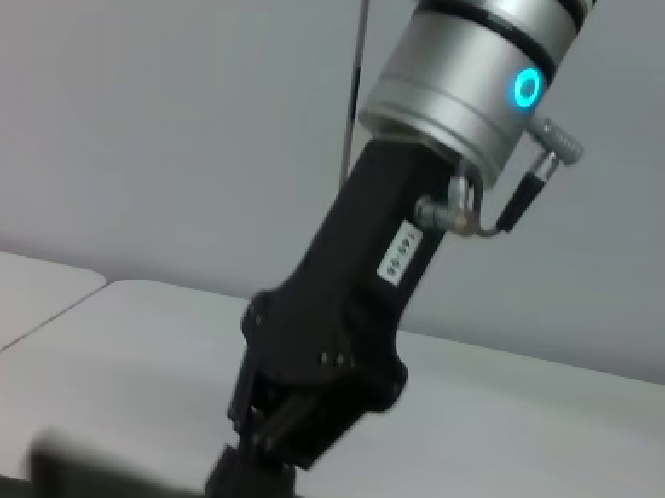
Between point (522, 355) and point (430, 169), the one closer to the camera is point (430, 169).
When point (422, 185) and point (171, 289) are compared by camera distance, the farther is point (171, 289).
The distance between the lens and point (582, 386) is 78.2 cm.
Point (273, 33) sits 81.6 cm from the camera.
